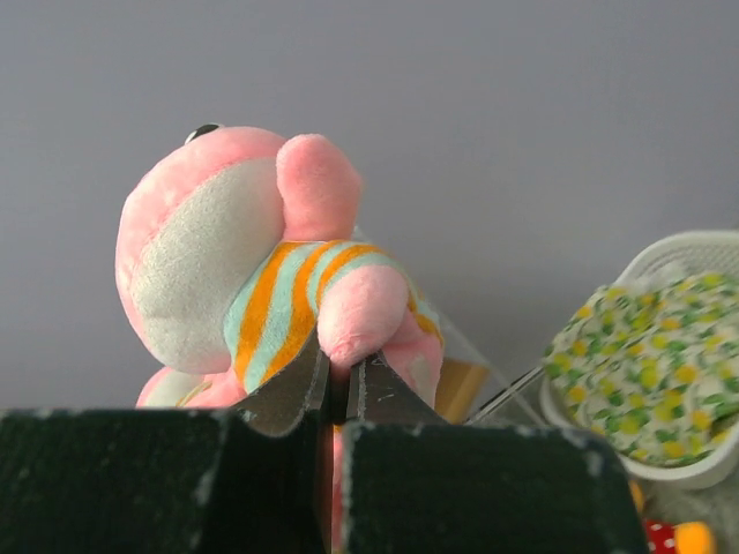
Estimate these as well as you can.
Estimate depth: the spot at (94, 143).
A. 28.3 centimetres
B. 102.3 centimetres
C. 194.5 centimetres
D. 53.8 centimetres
D. 53.8 centimetres
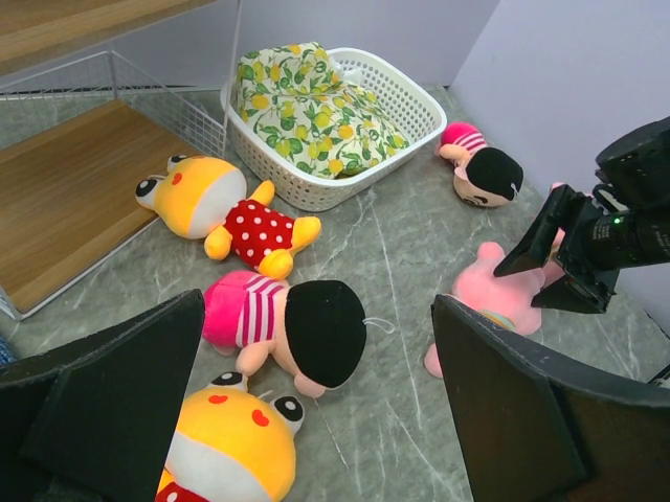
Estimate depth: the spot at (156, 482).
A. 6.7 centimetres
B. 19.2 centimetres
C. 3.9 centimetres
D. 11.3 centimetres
D. 11.3 centimetres
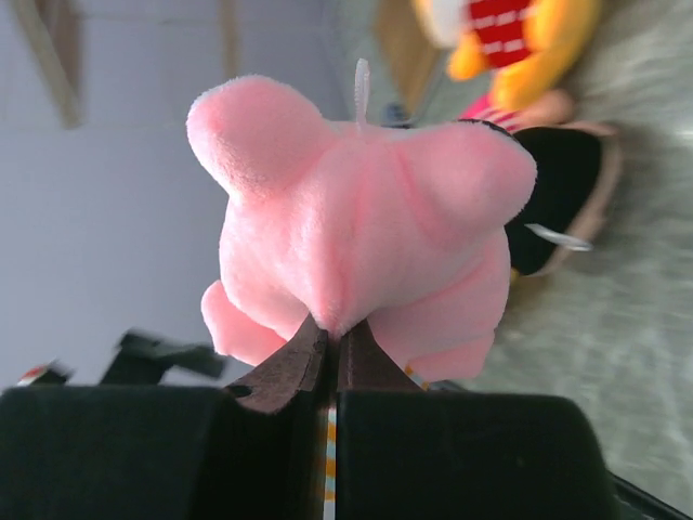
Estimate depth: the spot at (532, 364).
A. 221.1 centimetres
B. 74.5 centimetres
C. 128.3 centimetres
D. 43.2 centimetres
D. 43.2 centimetres
